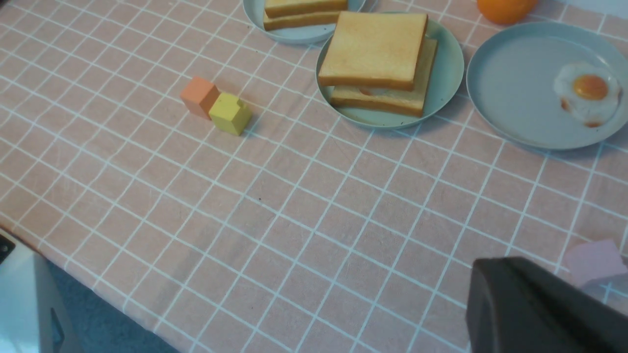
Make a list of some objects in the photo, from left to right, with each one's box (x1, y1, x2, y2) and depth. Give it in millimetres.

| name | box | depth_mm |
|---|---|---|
| orange block | [180, 76, 220, 119] | 567 |
| yellow block | [209, 93, 252, 136] | 550 |
| blue gray plate | [243, 0, 366, 45] | 635 |
| sandwich | [263, 11, 340, 31] | 631 |
| light green plate | [316, 20, 464, 129] | 569 |
| sandwich | [318, 11, 428, 92] | 553 |
| sandwich | [330, 38, 438, 117] | 539 |
| fried egg | [358, 87, 389, 96] | 552 |
| blue gray plate | [467, 23, 628, 150] | 559 |
| fried egg | [553, 62, 622, 128] | 526 |
| pink block | [565, 240, 628, 287] | 413 |

